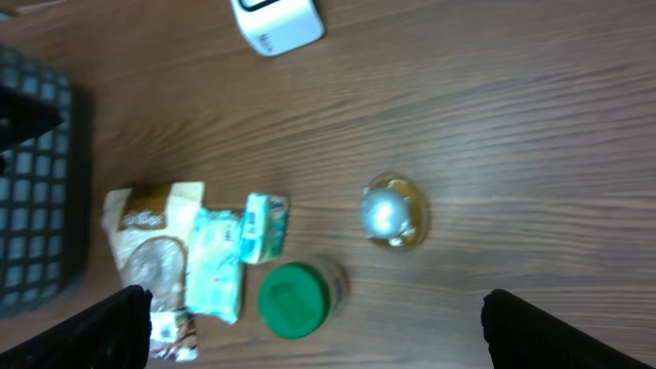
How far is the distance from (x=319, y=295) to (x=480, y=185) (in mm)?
193

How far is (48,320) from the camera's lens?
520mm

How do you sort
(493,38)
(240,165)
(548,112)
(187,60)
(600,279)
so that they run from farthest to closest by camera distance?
1. (187,60)
2. (240,165)
3. (493,38)
4. (548,112)
5. (600,279)

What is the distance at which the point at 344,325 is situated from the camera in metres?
0.365

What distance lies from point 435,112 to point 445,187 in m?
0.081

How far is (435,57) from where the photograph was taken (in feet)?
1.189

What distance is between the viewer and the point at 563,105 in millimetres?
317

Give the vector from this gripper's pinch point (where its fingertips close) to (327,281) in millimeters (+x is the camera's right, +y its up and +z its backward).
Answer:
(3, -58, -219)

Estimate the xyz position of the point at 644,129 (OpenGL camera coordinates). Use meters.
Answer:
(0.285, 0.047, -0.294)

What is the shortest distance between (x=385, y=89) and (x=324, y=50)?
0.314ft

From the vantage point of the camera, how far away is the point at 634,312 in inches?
11.10

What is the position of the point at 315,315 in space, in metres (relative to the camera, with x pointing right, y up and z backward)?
(-0.009, -0.117, -0.292)

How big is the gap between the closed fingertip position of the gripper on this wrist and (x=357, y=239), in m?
0.279

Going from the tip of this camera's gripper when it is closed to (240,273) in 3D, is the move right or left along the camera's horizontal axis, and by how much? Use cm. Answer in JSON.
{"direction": "left", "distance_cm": 10.1}

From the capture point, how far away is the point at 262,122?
1.403 ft

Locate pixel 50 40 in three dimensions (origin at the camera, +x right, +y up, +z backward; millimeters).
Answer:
(-501, 260, -601)

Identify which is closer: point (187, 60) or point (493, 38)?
point (493, 38)

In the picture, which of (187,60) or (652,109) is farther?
(187,60)

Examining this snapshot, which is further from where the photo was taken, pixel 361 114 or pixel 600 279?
pixel 361 114

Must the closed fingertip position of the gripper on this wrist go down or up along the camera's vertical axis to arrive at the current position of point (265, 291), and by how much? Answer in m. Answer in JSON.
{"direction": "down", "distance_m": 0.066}

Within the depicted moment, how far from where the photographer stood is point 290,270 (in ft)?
0.991

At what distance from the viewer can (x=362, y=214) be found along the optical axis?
0.205 meters

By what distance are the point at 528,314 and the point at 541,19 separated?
363mm

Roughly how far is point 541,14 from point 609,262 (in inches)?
9.68

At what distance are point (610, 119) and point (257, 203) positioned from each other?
1.142ft

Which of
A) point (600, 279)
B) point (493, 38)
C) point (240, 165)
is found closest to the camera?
point (600, 279)

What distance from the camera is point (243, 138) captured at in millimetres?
435
